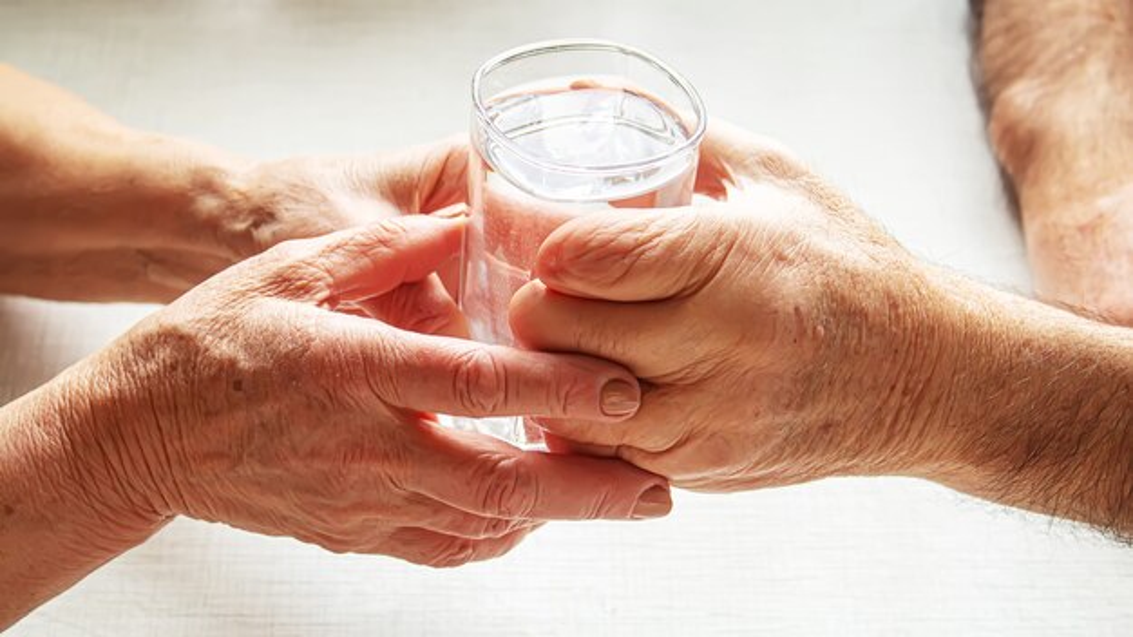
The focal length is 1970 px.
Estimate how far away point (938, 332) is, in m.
0.587
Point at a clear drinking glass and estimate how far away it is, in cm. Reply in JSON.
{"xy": [563, 167], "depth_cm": 52.9}
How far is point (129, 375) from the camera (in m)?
0.580
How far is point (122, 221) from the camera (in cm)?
71.8
